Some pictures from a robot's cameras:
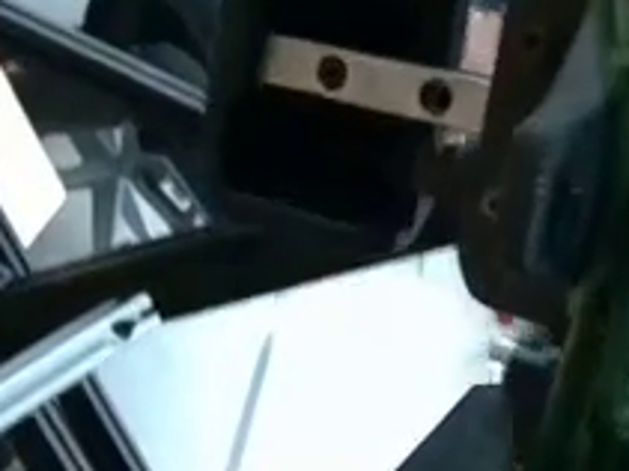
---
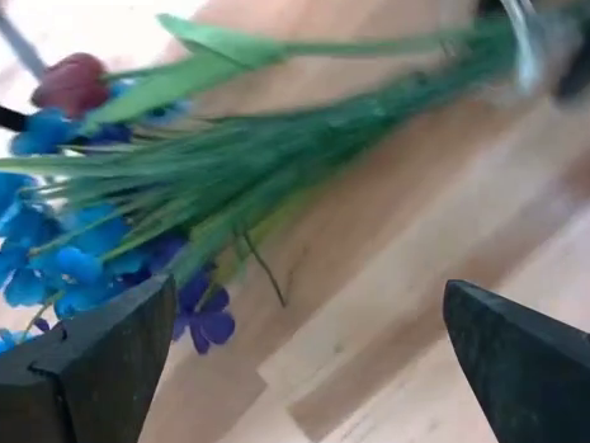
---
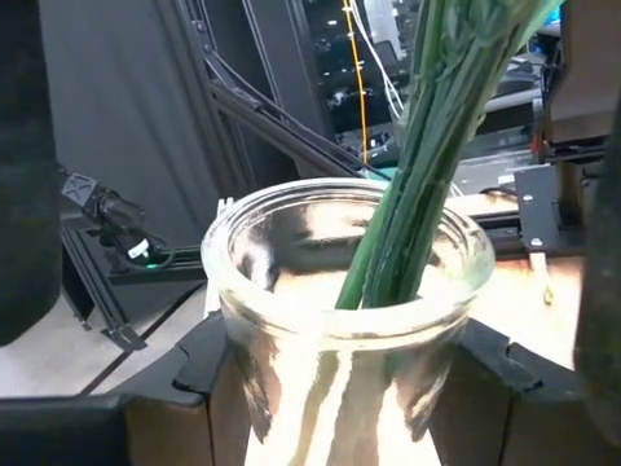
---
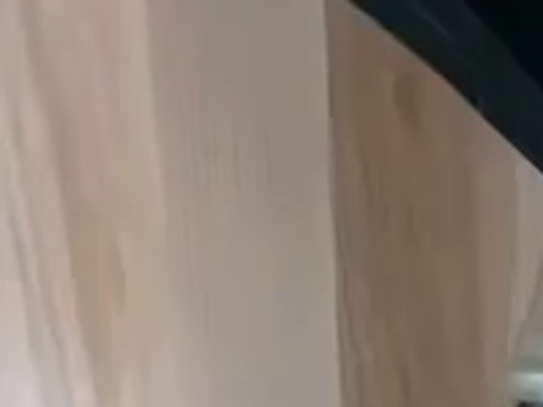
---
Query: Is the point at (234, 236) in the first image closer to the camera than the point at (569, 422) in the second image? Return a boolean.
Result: False
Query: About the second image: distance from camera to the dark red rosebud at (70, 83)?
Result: Approximately 9 inches.
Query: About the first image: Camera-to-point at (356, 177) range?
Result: Approximately 7 inches.
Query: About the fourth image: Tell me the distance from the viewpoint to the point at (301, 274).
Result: Approximately 9 inches.
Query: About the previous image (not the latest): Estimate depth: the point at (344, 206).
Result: Approximately 4 inches.
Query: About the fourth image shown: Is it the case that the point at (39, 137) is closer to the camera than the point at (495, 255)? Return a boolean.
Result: False
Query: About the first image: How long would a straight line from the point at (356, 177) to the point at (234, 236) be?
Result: Approximately 12 inches.
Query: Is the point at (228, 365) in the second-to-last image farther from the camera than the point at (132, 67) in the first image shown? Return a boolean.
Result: False
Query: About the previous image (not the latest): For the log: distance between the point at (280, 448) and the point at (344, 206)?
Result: Approximately 2 inches.
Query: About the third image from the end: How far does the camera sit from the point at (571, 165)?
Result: Approximately 7 inches.
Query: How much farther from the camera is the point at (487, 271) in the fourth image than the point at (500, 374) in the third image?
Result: 5 inches.
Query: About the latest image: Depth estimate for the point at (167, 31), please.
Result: Approximately 9 inches.
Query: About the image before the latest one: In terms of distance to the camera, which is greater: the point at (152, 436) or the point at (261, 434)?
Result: The point at (261, 434).
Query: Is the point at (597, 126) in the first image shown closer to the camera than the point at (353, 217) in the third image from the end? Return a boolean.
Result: True
